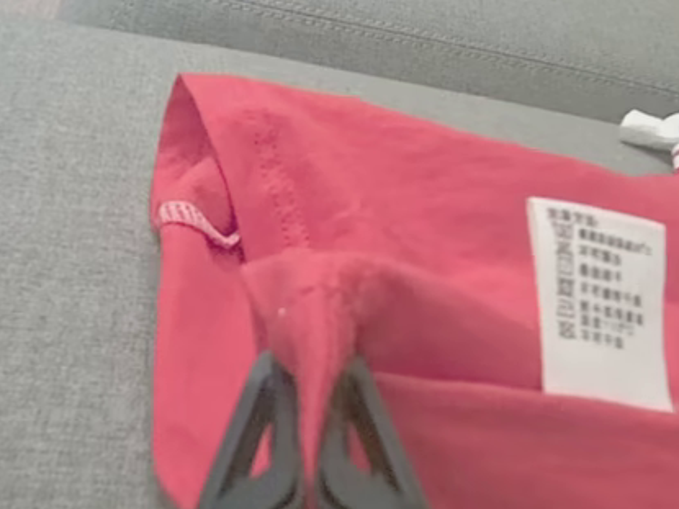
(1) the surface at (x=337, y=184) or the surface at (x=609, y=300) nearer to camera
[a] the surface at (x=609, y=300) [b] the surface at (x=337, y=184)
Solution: a
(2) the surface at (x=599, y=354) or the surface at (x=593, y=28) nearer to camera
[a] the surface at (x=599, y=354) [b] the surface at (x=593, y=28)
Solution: a
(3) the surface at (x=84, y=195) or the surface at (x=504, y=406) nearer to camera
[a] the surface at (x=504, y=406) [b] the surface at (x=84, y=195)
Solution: a
